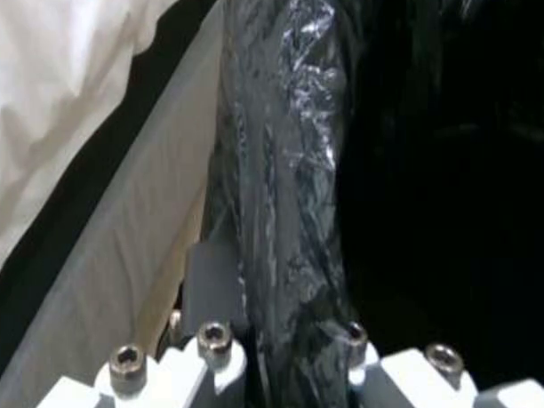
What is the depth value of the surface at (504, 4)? The camera is 17.2 cm from the surface at (504, 4).
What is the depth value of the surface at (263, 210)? The camera is 10.4 cm from the surface at (263, 210).
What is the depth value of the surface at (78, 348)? The camera is 48.5 cm from the surface at (78, 348).
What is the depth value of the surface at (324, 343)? The camera is 9.2 cm from the surface at (324, 343).
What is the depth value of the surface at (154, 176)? The camera is 61.6 cm from the surface at (154, 176).
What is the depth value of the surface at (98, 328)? The camera is 52.4 cm from the surface at (98, 328).
